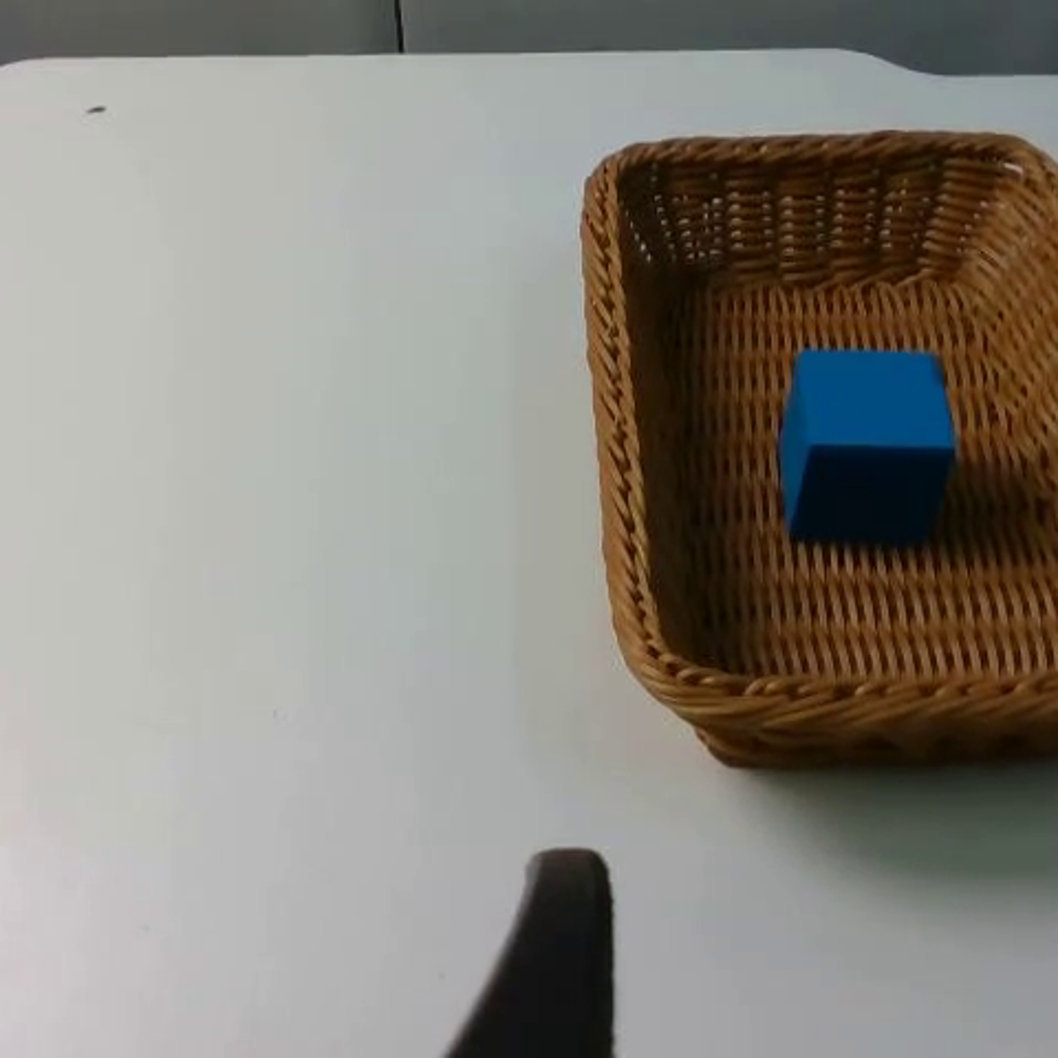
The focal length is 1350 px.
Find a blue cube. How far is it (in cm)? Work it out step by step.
Pixel: (865, 439)
Opposite edges: (867, 351), (867, 543)
Apparent size = 543 - 351 = 192 px
True size ≈ 7.0 cm
Depth = focal length * true size / apparent size = 1350 * 7.0 / 192 = 49.2 cm
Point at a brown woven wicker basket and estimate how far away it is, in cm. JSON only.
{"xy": [1056, 618], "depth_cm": 47.7}
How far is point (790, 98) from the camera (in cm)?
72.2
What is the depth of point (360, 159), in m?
0.694
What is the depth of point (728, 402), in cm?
55.7
